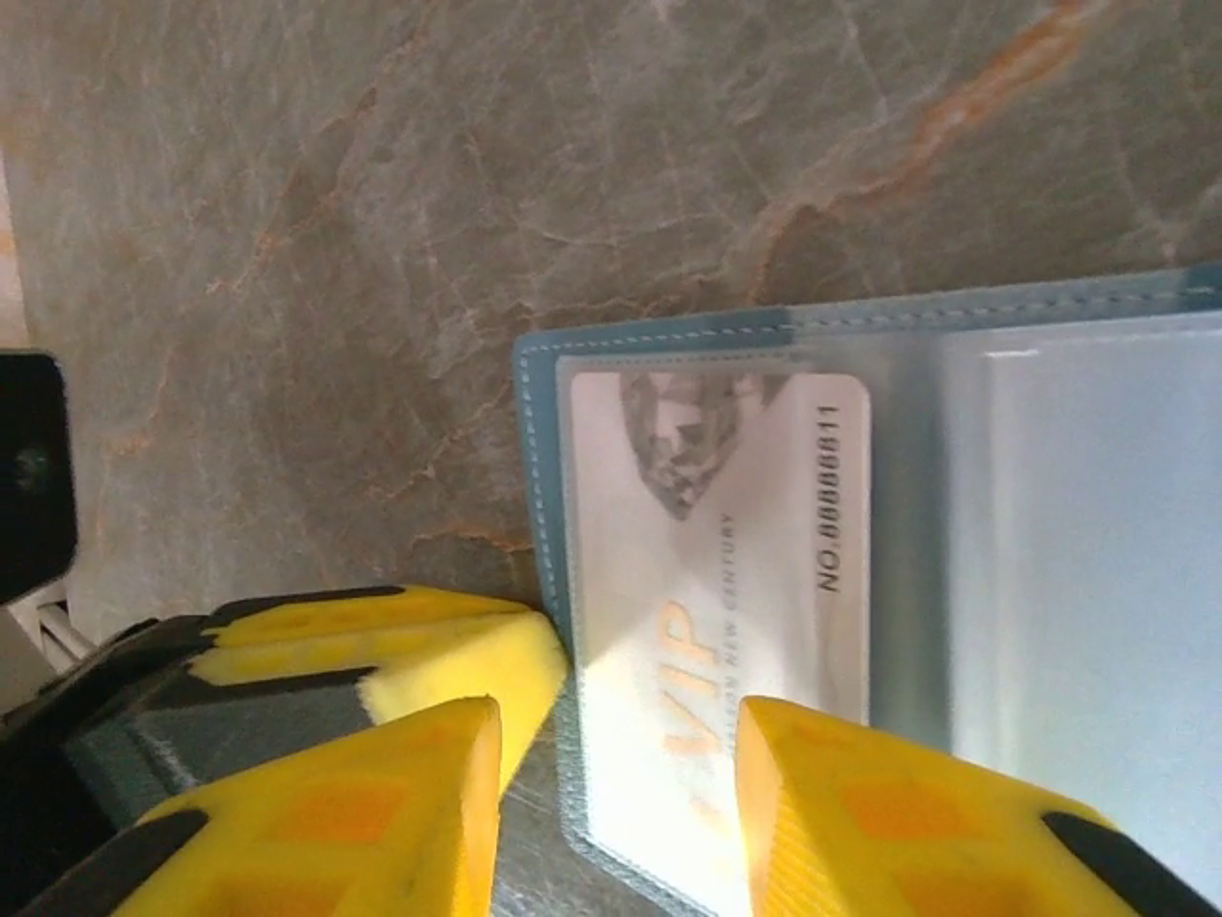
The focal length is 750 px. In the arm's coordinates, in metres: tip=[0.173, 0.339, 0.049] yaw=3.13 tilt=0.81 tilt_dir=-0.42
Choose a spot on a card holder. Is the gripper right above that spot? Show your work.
Card holder: pixel (969, 377)
Where the gripper would land: (736, 669)
Offset right in the picture ≈ 0.028 m
Offset up in the picture ≈ 0.044 m
Picture right, in the arm's axes = (cos(yaw), sin(yaw)) = (cos(3.13), sin(3.13)) = (-1.000, 0.012)
Picture up, in the arm's axes = (-sin(yaw), cos(yaw)) = (-0.012, -1.000)
Move = offset right * picture right + offset up * picture up = 0.028 * (-1.000, 0.012) + 0.044 * (-0.012, -1.000) = (-0.029, -0.044) m
Target = tip + move = (0.173, 0.339) + (-0.029, -0.044) = (0.144, 0.295) m
Length of the move = sqrt((-0.029)^2 + (-0.044)^2) = 0.053 m
Lined up (within 0.02 m)? 0.053 >= 0.02, so no
